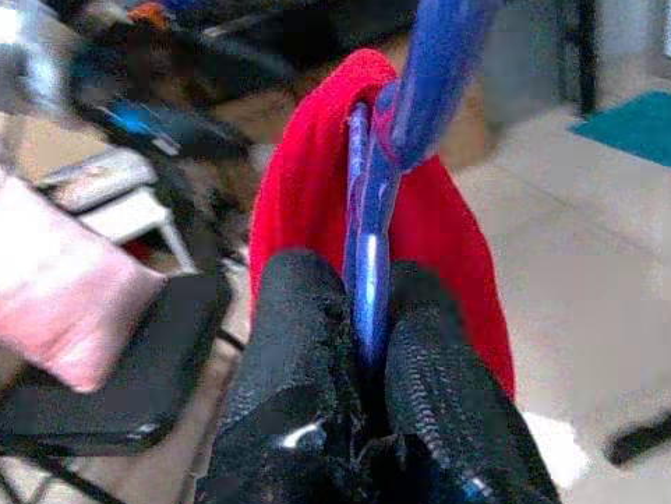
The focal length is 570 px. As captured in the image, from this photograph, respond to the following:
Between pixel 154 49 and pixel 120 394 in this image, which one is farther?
pixel 120 394

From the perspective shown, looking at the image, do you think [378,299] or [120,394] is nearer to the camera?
[378,299]

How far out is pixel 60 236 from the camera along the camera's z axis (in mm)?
929

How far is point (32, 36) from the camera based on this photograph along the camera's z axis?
26.6 centimetres

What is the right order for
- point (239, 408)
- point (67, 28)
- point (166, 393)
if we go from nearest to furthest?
1. point (239, 408)
2. point (67, 28)
3. point (166, 393)

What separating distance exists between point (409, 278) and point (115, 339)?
942 mm

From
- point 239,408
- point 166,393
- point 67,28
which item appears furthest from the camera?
point 166,393

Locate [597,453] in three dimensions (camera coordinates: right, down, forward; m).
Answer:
(0.421, 0.323, 0.945)

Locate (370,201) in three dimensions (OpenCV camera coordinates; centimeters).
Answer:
(0.5, -0.7, 7.9)

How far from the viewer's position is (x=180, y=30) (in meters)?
0.307

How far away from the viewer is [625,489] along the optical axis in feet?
2.946

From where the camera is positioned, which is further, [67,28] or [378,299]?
[67,28]

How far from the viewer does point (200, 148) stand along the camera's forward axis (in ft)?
0.816

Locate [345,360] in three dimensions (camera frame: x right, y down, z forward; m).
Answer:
(0.001, 0.012, 0.066)

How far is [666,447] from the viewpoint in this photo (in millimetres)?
926

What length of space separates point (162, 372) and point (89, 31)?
67.4 cm

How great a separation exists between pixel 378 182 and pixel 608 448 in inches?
39.89

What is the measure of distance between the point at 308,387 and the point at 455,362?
0.018 m

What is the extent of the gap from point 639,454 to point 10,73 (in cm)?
98.9

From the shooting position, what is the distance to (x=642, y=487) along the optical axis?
89.3 cm

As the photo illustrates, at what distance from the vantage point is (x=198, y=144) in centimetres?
24.9

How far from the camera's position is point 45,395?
914mm
